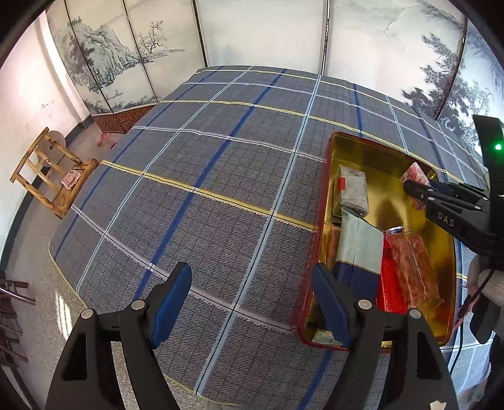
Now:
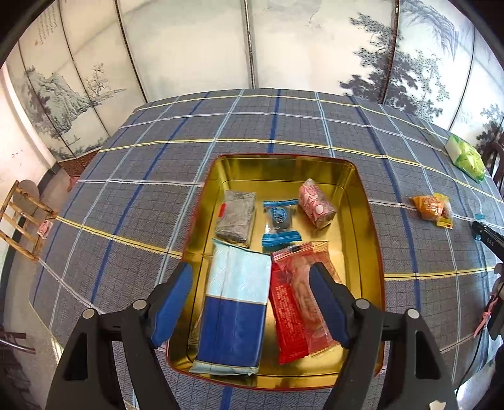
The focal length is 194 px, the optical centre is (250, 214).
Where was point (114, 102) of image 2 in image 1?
[168, 61]
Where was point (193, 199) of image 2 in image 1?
[297, 166]
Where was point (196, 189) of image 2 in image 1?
[298, 157]
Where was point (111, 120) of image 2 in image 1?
[160, 79]
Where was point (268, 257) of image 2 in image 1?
[382, 234]
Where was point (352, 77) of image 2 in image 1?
[414, 90]
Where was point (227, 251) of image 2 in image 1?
[357, 221]
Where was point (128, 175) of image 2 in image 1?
[209, 128]
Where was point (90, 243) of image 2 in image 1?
[157, 192]
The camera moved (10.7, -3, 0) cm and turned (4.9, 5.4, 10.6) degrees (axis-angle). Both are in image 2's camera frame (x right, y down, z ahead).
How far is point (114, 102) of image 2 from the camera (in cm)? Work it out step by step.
In image 1: (168, 61)
Lens distortion: too large to triangulate
Estimated depth: about 71.1 cm
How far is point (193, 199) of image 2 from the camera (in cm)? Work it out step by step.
In image 1: (297, 166)
Lens distortion: small
With the camera's turn undone = (297, 166) rotated by (-4.9, -5.4, -10.6) degrees = (270, 178)
Shift in x = 270 - 193 = 77 px
Pixels from centre = 270 - 250 = 20 px
Depth = (focal length * move right - pixels from centre * move ahead) / shift = (194 * 10.7 - 20 * 0) / 77 = (2075.8 - 0) / 77 = 2075.8 / 77 = 27.0 cm
